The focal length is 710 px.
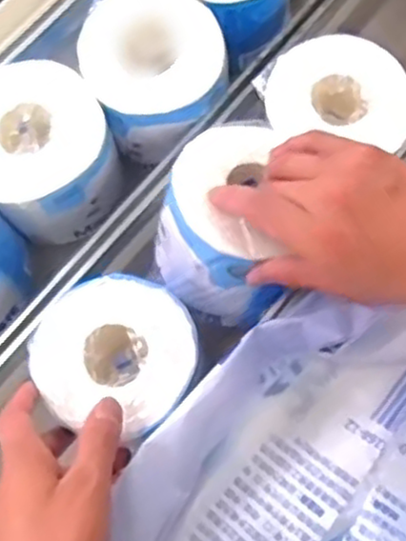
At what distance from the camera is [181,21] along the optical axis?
0.558 metres

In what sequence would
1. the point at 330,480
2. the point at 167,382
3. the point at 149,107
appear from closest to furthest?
1. the point at 330,480
2. the point at 167,382
3. the point at 149,107

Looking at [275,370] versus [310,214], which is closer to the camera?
[310,214]

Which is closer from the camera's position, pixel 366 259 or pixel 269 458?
pixel 366 259

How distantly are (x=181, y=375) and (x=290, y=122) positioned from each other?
202 mm

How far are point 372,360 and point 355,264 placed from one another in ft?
0.314

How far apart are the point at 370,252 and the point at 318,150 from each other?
85mm

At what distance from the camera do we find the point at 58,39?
25.88 inches

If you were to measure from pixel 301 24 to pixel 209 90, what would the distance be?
0.114m

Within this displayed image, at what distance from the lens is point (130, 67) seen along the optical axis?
1.779ft

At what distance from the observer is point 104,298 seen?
50.3 centimetres

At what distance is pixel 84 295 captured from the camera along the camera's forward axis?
1.659 feet

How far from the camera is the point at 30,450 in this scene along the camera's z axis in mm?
414

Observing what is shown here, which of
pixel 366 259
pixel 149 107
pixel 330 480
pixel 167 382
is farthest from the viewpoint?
pixel 149 107

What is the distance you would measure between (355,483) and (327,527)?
31 mm

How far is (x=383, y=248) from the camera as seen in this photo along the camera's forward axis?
391 mm

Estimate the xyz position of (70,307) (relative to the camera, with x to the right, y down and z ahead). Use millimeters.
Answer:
(-91, 25, 502)

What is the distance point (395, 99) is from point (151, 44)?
191 mm

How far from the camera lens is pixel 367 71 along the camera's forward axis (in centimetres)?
53.5

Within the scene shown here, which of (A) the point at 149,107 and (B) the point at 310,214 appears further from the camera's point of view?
(A) the point at 149,107

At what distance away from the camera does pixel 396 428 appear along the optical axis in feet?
1.431

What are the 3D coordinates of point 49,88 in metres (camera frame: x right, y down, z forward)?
(-0.116, -0.138, 0.551)

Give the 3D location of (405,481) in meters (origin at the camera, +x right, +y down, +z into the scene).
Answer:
(0.122, 0.127, 0.424)
